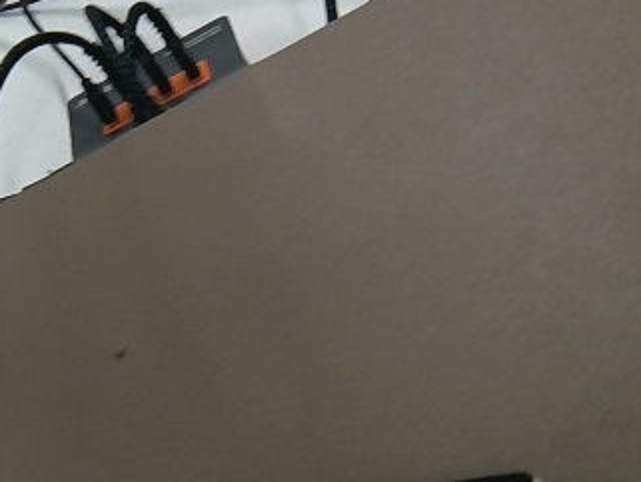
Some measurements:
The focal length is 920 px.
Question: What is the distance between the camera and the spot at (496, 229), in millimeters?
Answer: 278mm.

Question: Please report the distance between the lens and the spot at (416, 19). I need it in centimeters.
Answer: Maybe 31.8cm.

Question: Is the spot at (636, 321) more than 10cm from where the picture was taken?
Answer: yes

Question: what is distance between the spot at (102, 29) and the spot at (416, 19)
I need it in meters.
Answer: 0.128m or so.

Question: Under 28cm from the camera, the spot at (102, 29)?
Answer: no

